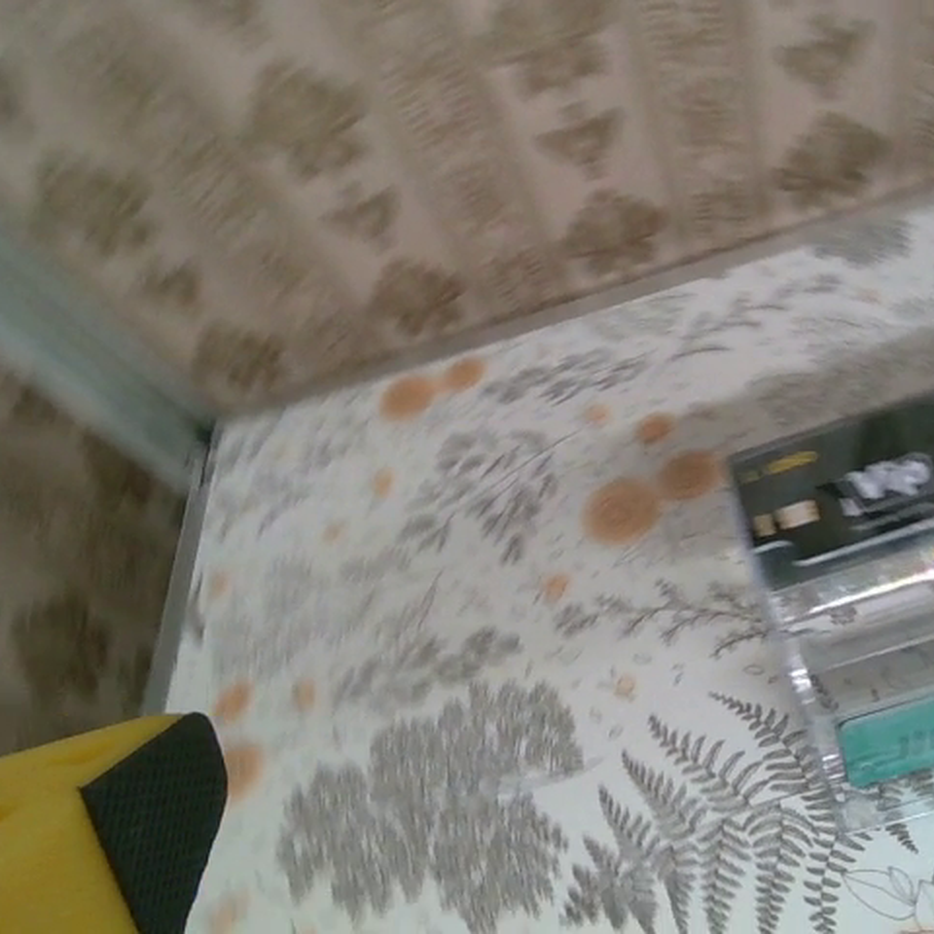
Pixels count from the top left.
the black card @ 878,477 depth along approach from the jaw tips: 170 millimeters
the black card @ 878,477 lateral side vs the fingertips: right
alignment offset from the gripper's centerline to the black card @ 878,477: 105 millimeters right, 48 millimeters down
